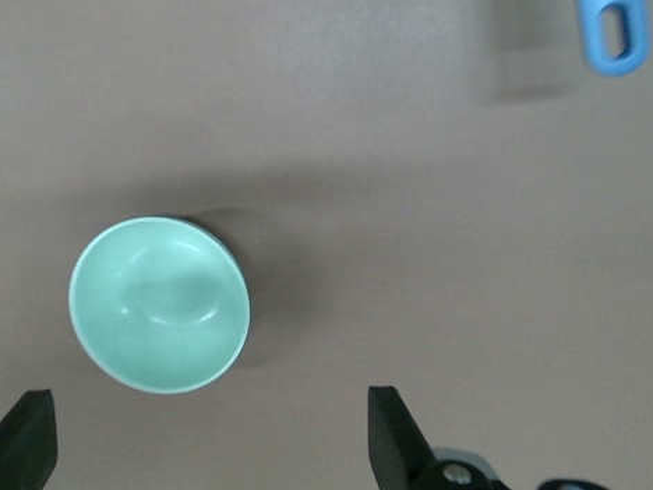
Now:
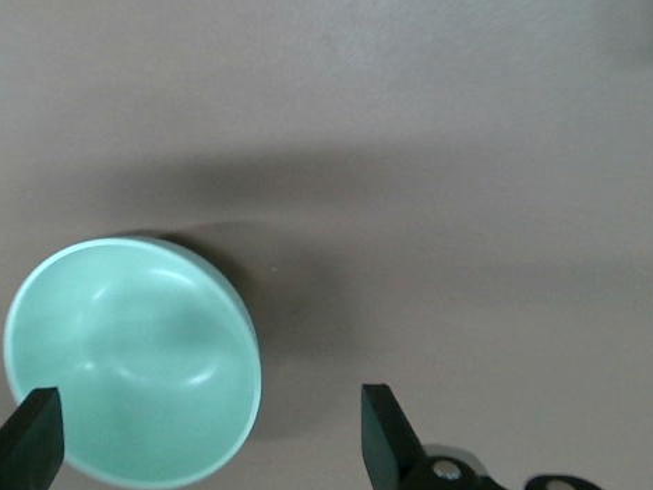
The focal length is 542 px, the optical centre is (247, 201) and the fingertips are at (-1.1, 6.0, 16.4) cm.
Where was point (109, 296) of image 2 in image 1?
[141, 260]
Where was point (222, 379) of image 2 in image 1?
[220, 319]
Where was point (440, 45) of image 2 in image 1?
[367, 89]
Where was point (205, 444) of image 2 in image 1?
[208, 361]
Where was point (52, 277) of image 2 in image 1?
[104, 245]
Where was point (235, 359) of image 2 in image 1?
[230, 306]
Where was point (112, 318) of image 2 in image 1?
[142, 276]
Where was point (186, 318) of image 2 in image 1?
[196, 277]
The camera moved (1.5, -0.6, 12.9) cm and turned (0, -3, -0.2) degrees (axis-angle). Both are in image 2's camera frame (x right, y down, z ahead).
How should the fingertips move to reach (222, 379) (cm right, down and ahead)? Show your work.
Same point in image 1: (220, 319)
Lens distortion: small
With the camera's turn undone = (220, 319) rotated by (0, 3, 0.2) degrees = (248, 319)
Parallax in y = 319 - 379 = -60 px
Pixels from centre = 319 - 201 = 118 px
Depth = (focal length * move down - pixels from centre * move ahead) / parallax = (542 * (-0.6) - 118 * 12.9) / (-60) = (-325.2 - 1522.2) / (-60) = -1847.4 / (-60) = 30.8 cm
Right of the camera = (x - centre x) * depth / focal length = (222 - 247) * 30.8 / 542 = -1.4 cm
Down from the camera = (y - centre y) * depth / focal length = (379 - 201) * 30.8 / 542 = 10.1 cm
From the fingertips = (right, down, depth) - fingertips = (-1.4, 10.1, 30.8) - (-1.1, 6.0, 16.4) = (-0.3, 4.1, 14.4) cm
Between the fingers? no
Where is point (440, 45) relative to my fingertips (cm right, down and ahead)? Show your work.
Same point in image 1: (367, 89)
Lens distortion: small
With the camera's turn undone = (367, 89) rotated by (0, 3, 0.2) degrees = (398, 88)
Parallax in y = 88 - 45 = 43 px
Pixels from centre = 88 - 201 = -113 px
Depth = (focal length * move down - pixels from centre * move ahead) / parallax = (542 * (-0.6) - (-113) * 12.9) / 43 = (-325.2 - (-1457.7)) / 43 = 1132.5 / 43 = 26.3 cm
Right of the camera = (x - centre x) * depth / focal length = (440 - 247) * 26.3 / 542 = 9.4 cm
Down from the camera = (y - centre y) * depth / focal length = (45 - 201) * 26.3 / 542 = -7.6 cm
From the fingertips = (right, down, depth) - fingertips = (9.4, -7.6, 26.3) - (-1.1, 6.0, 16.4) = (10.5, -13.6, 9.9) cm
Between the fingers? no
